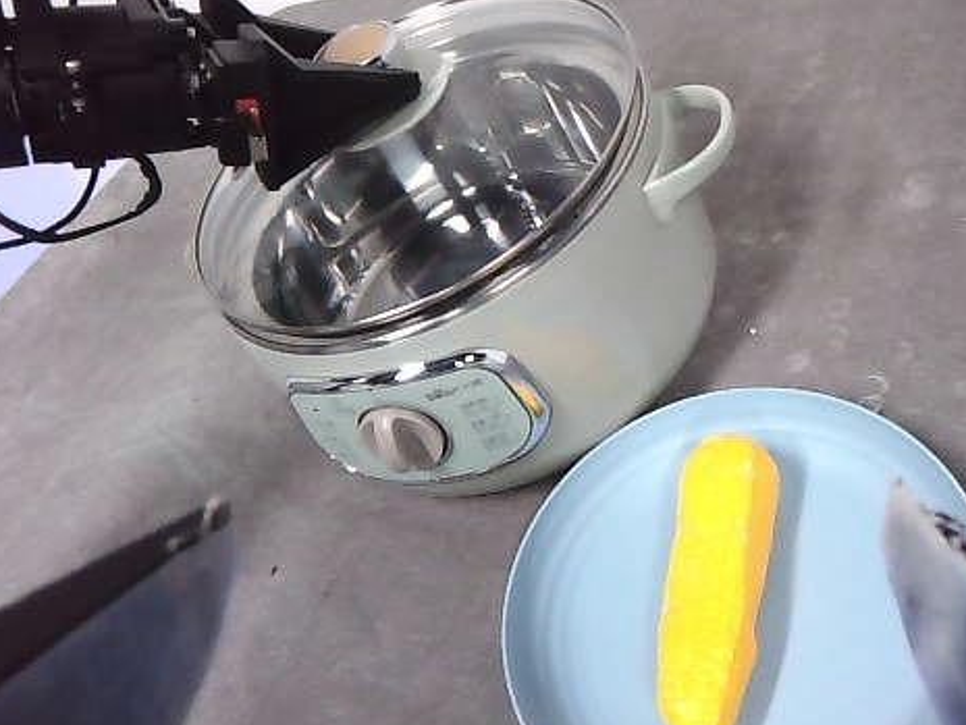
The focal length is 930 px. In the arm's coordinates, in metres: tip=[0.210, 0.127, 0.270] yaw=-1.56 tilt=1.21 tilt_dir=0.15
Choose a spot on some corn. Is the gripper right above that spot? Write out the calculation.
Corn: pixel (719, 591)
Where the gripper would land: below the image
Gap right in the image ≈ -0.012 m
Gap up in the image ≈ 0.120 m
Image right, in the arm's axes = (cos(yaw), sin(yaw)) = (cos(-1.56), sin(-1.56)) = (0.011, -1.000)
Image up, in the arm's axes = (-sin(yaw), cos(yaw)) = (1.000, 0.011)
Move = gap right · image right + gap up · image up = -0.012 · (0.011, -1.000) + 0.120 · (1.000, 0.011) = (0.120, 0.013) m
New position = tip + move = (0.210, 0.127) + (0.120, 0.013) = (0.330, 0.140) m
Distance to move = √(0.120² + 0.013²) = 0.121 m
Lined up (within 0.02 m)? 0.121 ≥ 0.02, so no
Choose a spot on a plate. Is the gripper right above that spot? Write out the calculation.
Plate: pixel (574, 651)
Where the gripper would land: below the image
Gap right in the image ≈ -0.083 m
Gap up in the image ≈ 0.125 m
Image right, in the arm's axes = (cos(yaw), sin(yaw)) = (cos(-1.56), sin(-1.56)) = (0.011, -1.000)
Image up, in the arm's axes = (-sin(yaw), cos(yaw)) = (1.000, 0.011)
Move = gap right · image right + gap up · image up = -0.083 · (0.011, -1.000) + 0.125 · (1.000, 0.011) = (0.124, 0.084) m
New position = tip + move = (0.210, 0.127) + (0.124, 0.084) = (0.334, 0.211) m
Distance to move = √(0.124² + 0.084²) = 0.150 m
Lined up (within 0.02 m)? 0.150 ≥ 0.02, so no
